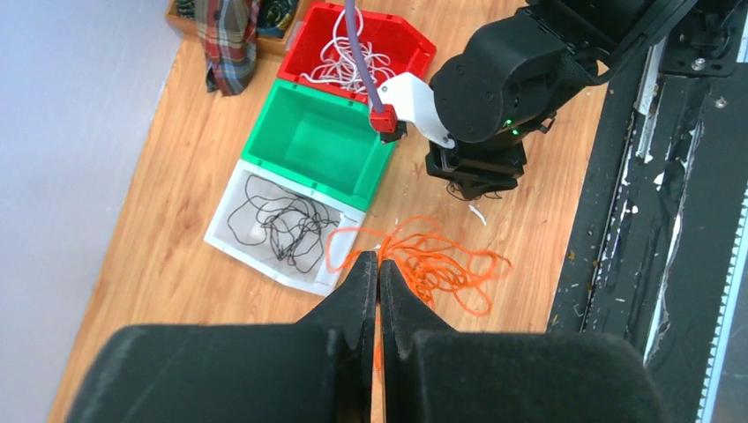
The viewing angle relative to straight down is 21 deg.
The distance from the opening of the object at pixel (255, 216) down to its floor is 7.6 cm.
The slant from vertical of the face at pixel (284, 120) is 0 deg.
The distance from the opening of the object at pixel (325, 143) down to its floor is 7.8 cm.
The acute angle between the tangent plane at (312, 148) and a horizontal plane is 1 deg.
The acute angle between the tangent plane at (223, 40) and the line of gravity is 52 deg.
